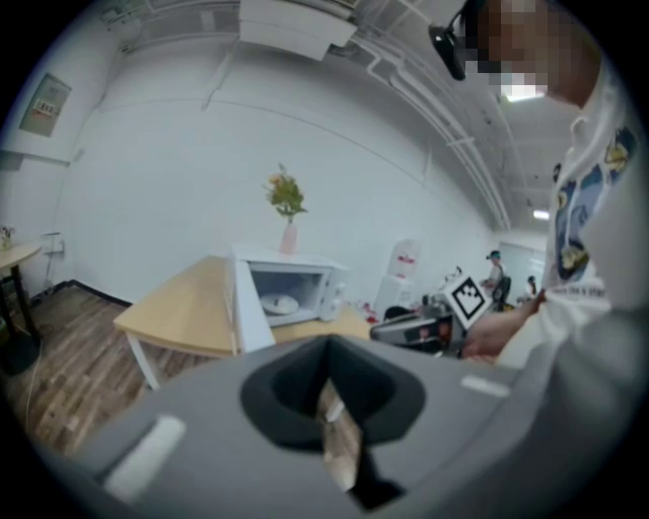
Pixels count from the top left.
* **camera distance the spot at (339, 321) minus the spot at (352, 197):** -0.78 m
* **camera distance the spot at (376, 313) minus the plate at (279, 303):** 1.26 m
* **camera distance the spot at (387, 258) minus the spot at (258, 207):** 0.63 m
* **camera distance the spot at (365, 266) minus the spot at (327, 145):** 0.43 m
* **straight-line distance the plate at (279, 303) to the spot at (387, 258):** 1.56 m
